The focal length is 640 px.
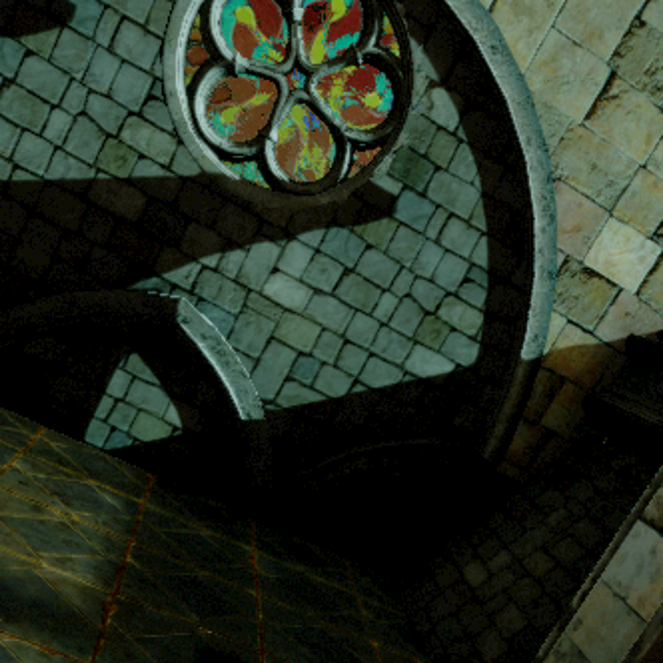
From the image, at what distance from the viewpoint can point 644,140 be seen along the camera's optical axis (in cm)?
834

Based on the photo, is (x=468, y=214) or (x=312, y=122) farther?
(x=312, y=122)

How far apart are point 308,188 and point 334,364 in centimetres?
219

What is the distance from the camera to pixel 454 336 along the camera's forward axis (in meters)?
8.40

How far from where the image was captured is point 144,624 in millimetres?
5029

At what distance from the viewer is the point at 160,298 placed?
757 centimetres

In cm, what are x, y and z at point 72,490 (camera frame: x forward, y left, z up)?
(650, 274, -169)

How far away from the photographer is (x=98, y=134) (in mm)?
7385

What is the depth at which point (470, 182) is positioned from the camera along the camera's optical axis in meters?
8.14

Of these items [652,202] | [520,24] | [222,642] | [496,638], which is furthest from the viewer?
[652,202]

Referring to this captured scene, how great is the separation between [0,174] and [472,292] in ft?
19.0

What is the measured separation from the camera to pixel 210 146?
302 inches

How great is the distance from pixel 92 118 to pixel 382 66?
3.41 metres

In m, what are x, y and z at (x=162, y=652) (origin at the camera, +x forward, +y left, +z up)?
(4.81, 1.35, -2.56)

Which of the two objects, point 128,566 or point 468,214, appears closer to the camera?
point 128,566

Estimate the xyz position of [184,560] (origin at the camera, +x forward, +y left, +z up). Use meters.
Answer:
(6.32, 1.52, -2.37)

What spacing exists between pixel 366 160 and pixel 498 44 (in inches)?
239

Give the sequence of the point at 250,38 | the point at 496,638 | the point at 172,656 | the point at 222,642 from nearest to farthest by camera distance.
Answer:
the point at 172,656 < the point at 222,642 < the point at 496,638 < the point at 250,38

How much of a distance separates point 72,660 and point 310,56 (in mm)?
11980

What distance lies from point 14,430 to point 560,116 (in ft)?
24.5

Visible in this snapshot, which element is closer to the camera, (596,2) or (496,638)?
(496,638)

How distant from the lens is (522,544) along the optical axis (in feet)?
25.4

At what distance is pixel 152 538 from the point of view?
641 centimetres
